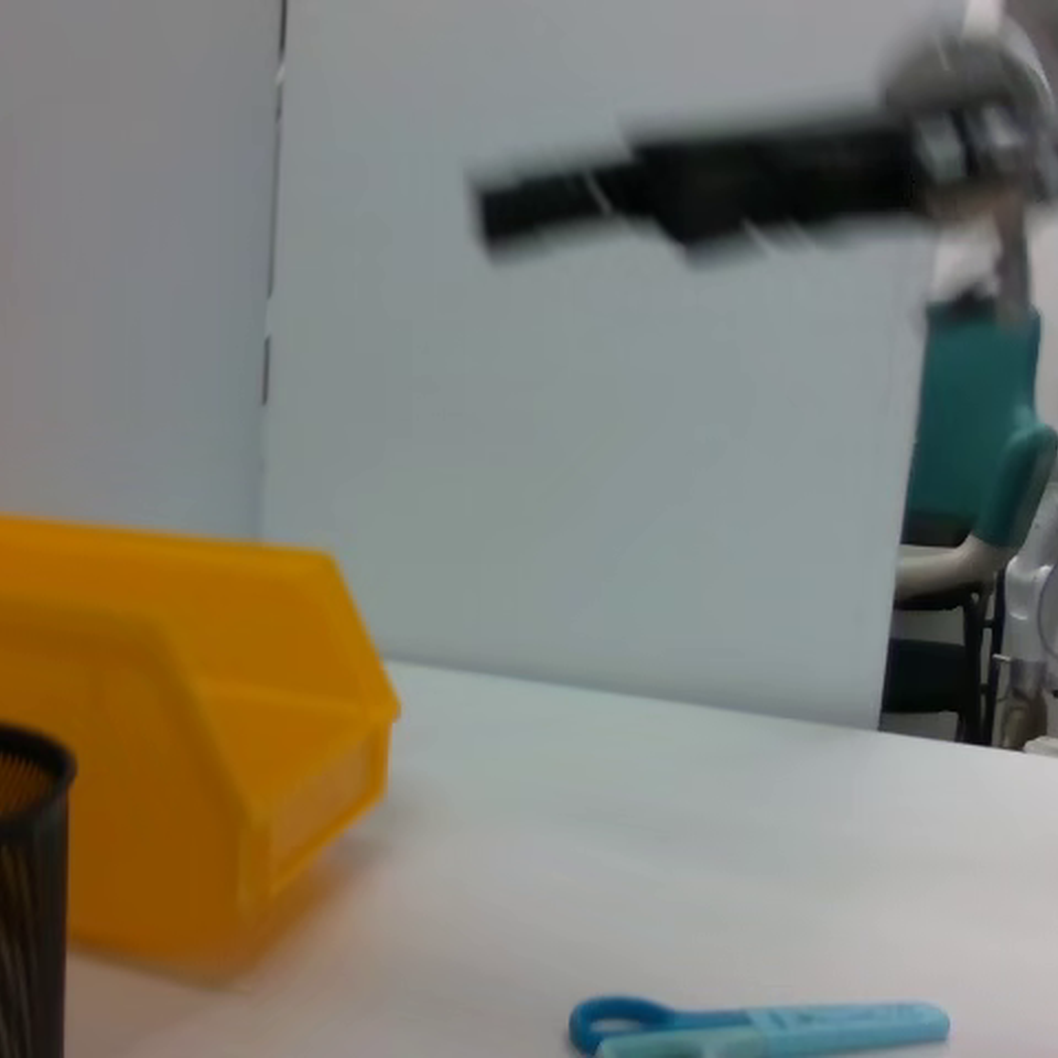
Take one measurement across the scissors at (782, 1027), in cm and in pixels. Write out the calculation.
Real span ≈ 12.2 cm
Endpoints: (569, 1027), (948, 1027)
Span in pixels = 948 - 569 = 379 px
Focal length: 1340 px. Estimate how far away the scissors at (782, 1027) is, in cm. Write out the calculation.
Distance from the camera = focal length × real span / span in pixels = 1340 × 12.2 / 379 = 43.1 cm
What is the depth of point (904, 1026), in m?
0.424
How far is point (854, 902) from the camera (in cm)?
53.4
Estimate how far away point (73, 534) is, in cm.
58.1
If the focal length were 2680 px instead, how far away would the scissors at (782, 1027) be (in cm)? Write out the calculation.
Distance from the camera = focal length × real span / span in pixels = 2680 × 12.2 / 379 = 86.3 cm
